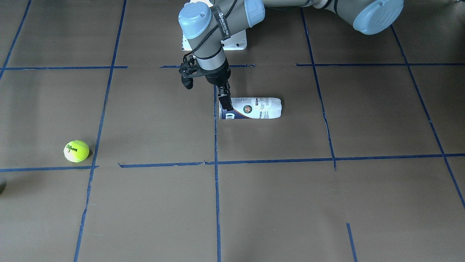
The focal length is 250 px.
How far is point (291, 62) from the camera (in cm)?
101.9
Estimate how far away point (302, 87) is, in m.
0.972
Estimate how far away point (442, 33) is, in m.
1.128
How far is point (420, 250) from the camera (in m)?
0.751
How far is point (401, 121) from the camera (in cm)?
92.9
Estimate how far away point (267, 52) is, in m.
1.031
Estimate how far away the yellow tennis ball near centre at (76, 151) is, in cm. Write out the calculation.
Opposite edges: (76, 140), (76, 162)
Real size ≈ 7.0 cm
Size in pixels = 162 − 140 = 22 px
Depth = focal length × real size / size in pixels = 250 × 7.0 / 22 = 79.5 cm
